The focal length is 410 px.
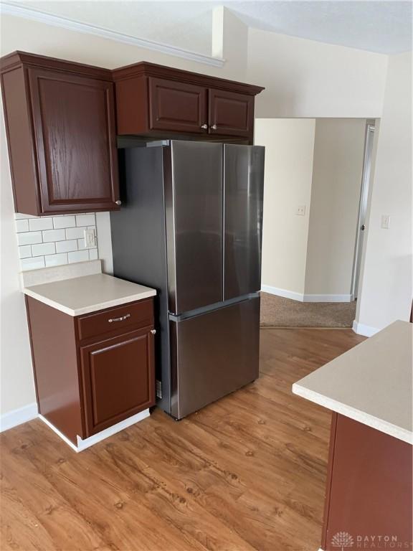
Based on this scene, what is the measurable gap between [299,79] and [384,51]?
71 cm

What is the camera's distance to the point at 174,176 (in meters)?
2.29

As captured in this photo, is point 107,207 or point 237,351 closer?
point 107,207

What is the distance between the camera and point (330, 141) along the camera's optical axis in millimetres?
4637

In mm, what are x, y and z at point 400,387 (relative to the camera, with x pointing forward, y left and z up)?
(1281, -599, -345)

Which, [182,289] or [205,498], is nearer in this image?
[205,498]

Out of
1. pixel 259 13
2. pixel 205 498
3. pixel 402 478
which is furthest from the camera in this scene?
pixel 259 13

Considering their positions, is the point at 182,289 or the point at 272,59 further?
the point at 272,59

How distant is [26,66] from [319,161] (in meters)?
3.45

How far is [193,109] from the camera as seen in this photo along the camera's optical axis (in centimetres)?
248

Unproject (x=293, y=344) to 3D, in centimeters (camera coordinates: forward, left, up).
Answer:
(390, -82, -64)

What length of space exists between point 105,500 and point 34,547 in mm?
353

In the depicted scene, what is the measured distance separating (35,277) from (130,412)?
1004 mm

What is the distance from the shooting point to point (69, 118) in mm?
2234

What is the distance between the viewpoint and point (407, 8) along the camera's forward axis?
8.45 feet

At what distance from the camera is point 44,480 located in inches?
84.6

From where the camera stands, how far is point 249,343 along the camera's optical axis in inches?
119

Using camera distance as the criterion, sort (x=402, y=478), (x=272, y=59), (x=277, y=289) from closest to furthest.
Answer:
1. (x=402, y=478)
2. (x=272, y=59)
3. (x=277, y=289)

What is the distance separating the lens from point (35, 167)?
2.15 metres

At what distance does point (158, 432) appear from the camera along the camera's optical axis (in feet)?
8.34

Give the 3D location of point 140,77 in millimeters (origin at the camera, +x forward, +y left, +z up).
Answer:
(2248, 356, 1075)

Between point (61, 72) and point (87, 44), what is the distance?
47 cm

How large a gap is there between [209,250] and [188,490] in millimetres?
1325
